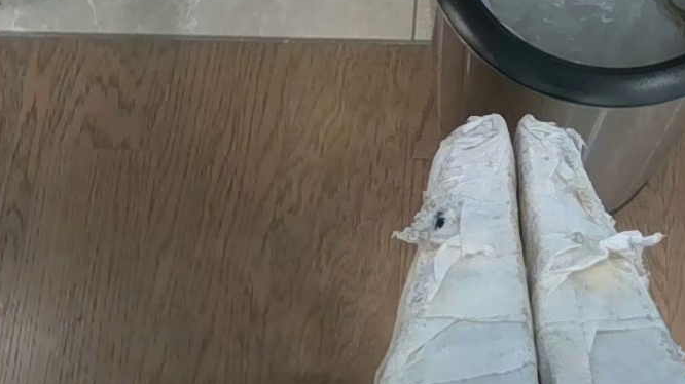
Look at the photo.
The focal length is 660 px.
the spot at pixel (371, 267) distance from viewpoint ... 66.9 cm.
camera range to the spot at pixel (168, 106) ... 75.7 cm.
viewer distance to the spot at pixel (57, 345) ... 71.3 cm.
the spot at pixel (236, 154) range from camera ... 72.7 cm.
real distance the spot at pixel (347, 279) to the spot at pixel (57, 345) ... 29.3 cm.
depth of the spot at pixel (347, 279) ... 67.1 cm.
